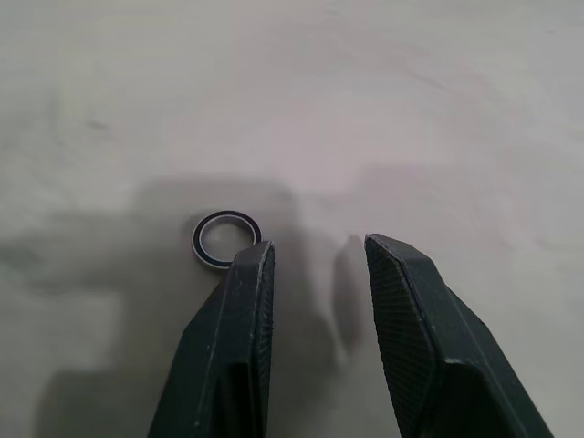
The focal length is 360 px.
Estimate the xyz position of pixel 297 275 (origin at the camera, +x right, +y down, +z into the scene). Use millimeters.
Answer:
(3, 17, 109)

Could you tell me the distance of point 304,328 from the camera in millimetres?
99

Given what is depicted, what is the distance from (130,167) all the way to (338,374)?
0.308 feet

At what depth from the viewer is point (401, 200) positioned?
128mm

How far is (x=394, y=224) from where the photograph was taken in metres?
0.12

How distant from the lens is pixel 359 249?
11.6cm

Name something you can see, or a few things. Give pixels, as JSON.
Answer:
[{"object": "small black ring", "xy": [225, 240]}]

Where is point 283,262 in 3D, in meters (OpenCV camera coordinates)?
(-0.002, 0.013, 0.111)

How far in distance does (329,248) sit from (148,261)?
0.182 ft

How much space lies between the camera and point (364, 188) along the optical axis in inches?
5.08

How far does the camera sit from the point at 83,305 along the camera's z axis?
0.10 m

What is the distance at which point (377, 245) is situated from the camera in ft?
0.29

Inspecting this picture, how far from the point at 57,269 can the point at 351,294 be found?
3.37 inches

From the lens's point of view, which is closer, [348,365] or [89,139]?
[348,365]

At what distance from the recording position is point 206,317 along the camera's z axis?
6.7 cm

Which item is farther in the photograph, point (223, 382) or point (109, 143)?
point (109, 143)

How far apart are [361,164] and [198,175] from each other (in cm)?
6.0
